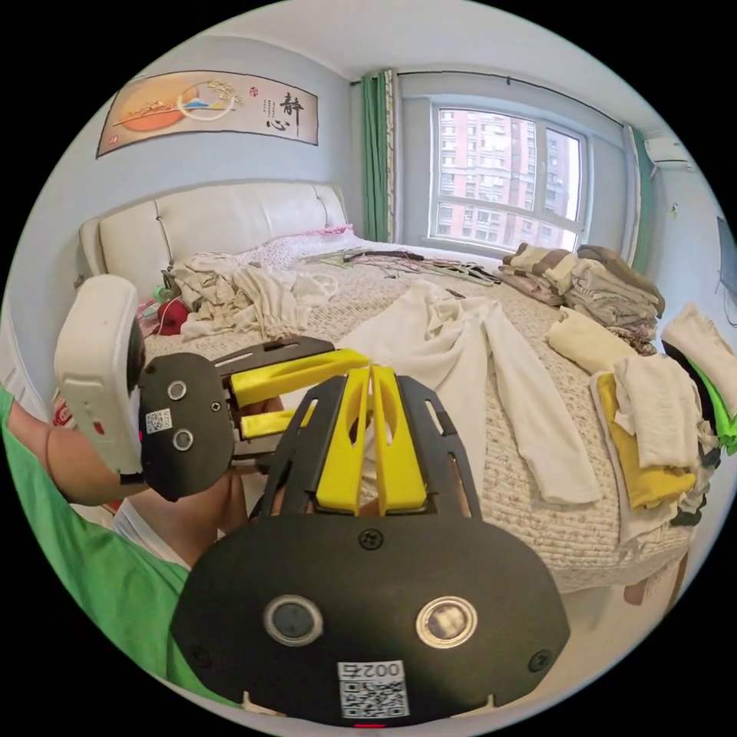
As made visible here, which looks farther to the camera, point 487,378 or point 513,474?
point 487,378

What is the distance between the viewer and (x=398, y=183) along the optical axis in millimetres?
1896

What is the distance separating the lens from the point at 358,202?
214.9 centimetres

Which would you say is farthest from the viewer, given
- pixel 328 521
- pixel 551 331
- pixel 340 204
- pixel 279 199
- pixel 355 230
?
pixel 355 230

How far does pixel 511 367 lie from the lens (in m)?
0.41

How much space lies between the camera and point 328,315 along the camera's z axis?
617mm

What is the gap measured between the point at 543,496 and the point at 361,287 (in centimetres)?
86.8

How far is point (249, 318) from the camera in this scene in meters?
0.52

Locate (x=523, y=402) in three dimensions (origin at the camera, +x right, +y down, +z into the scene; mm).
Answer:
(276, 52, 331)

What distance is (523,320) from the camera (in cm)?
60.8

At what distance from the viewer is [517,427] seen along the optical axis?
0.29m

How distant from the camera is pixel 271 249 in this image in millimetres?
1204

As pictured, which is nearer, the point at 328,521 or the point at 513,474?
the point at 328,521

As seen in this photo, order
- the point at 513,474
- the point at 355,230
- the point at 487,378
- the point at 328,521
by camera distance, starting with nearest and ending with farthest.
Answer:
the point at 328,521 → the point at 513,474 → the point at 487,378 → the point at 355,230

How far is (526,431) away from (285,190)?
2016 mm

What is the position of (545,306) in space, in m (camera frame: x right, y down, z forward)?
(0.758, -0.291, 0.725)

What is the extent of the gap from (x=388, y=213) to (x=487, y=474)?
2768 millimetres

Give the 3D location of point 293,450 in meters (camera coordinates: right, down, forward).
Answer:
(-0.028, 0.028, 0.073)

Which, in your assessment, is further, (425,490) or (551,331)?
(551,331)

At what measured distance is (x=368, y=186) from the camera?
2011 millimetres

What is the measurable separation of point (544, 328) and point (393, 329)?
518 mm

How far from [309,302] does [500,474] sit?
0.66 meters

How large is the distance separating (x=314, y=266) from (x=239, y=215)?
2.066 feet
